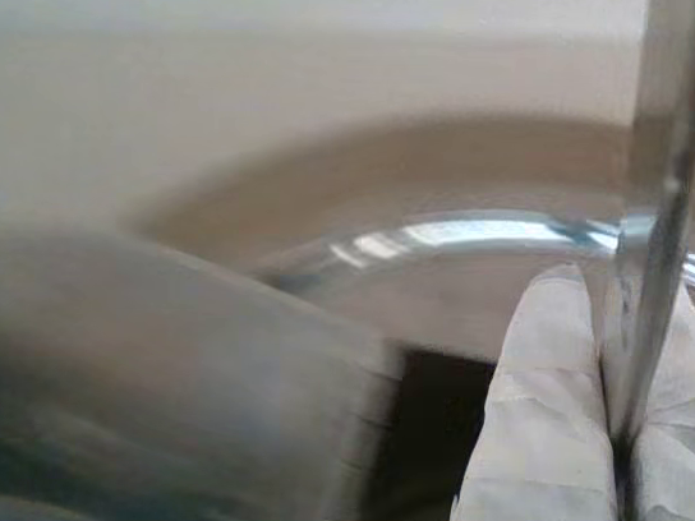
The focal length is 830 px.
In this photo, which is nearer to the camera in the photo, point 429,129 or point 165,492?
point 165,492

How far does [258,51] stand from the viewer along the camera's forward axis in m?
0.301

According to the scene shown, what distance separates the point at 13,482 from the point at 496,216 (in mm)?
140

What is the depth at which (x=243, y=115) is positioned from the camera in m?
0.286

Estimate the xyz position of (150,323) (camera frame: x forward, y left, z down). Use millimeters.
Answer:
(202, 43, 15)

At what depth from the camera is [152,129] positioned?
0.945 feet

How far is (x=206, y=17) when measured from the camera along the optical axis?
308 mm

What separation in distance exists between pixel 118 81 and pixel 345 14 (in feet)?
0.257

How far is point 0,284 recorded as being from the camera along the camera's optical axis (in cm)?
20.0

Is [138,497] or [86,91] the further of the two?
[86,91]

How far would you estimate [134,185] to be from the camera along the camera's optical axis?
275 mm

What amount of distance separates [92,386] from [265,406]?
37 mm

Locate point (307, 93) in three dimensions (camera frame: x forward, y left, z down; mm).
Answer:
(288, 11, -54)

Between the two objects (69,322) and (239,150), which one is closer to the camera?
(69,322)

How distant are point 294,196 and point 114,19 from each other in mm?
102

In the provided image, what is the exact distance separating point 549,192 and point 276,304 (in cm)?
9.1

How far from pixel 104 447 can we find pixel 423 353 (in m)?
0.079

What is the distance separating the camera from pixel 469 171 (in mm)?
257

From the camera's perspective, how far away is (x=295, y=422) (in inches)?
7.91

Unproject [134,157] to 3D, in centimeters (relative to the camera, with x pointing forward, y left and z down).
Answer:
(28.2, 6.4, -3.1)

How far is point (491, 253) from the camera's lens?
0.238 m
